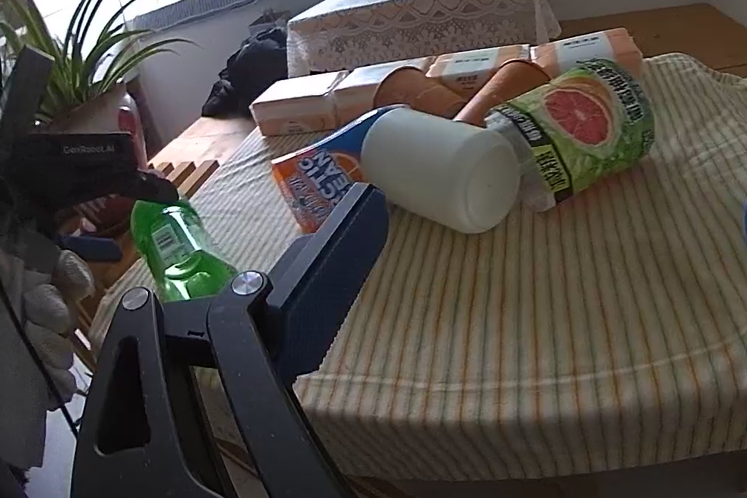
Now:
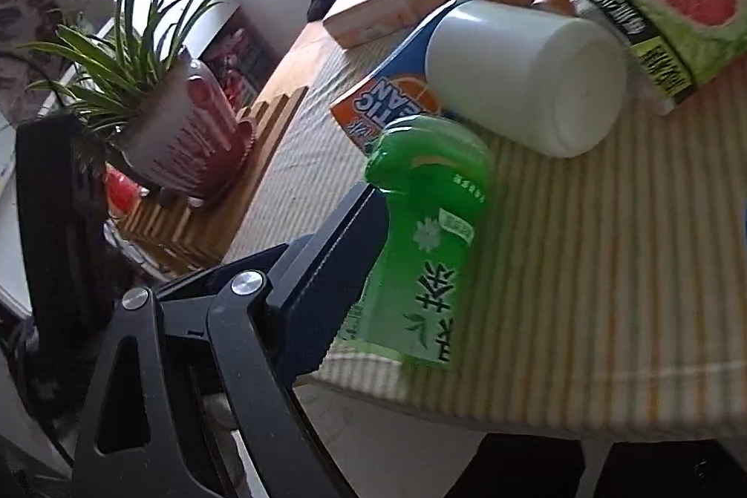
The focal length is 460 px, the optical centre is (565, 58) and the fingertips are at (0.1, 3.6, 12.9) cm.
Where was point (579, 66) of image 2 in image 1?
[487, 163]
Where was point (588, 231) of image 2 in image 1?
[481, 287]
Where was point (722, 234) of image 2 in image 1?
[588, 293]
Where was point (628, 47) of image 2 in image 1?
[527, 151]
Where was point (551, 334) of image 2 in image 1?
[449, 356]
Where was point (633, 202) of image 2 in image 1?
[518, 269]
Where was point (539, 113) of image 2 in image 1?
[454, 194]
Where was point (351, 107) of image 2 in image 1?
[294, 165]
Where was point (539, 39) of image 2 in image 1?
[461, 137]
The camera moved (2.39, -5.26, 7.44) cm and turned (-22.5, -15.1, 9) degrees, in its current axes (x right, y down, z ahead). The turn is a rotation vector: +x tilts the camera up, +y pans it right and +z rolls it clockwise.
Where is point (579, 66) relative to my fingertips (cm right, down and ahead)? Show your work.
Same point in image 1: (487, 163)
Lens distortion: small
Without the rotation = (487, 163) rotated by (22.5, 15.1, -9) degrees = (613, -19)
Shift in y = -19 - 66 = -85 px
Pixels from centre = -19 - 58 = -77 px
Depth = (focal length * move down - pixels from centre * move ahead) / shift = (460 * (-5.26) - (-77) * 7.44) / (-85) = (-2419.6 - (-572.88)) / (-85) = -1846.72 / (-85) = 21.7 cm
Right of the camera = (x - centre x) * depth / focal length = (579 - 565) * 21.7 / 460 = 0.7 cm
Down from the camera = (y - centre y) * depth / focal length = (66 - 58) * 21.7 / 460 = 0.4 cm
Offset = (right, down, depth) - fingertips = (0.7, 0.4, 21.7) - (0.1, 3.6, 12.9) = (0.6, -3.2, 8.8) cm
Between the fingers? no
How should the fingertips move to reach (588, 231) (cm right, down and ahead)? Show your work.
Same point in image 1: (481, 287)
Lens distortion: too large to triangulate
Depth by eye ≈ 21.3 cm
Right of the camera ≈ 1.1 cm
Down from the camera ≈ 8.5 cm
Offset = (right, down, depth) - fingertips = (1.1, 8.5, 21.3) - (0.1, 3.6, 12.9) = (1.0, 4.9, 8.4) cm
Between the fingers? no
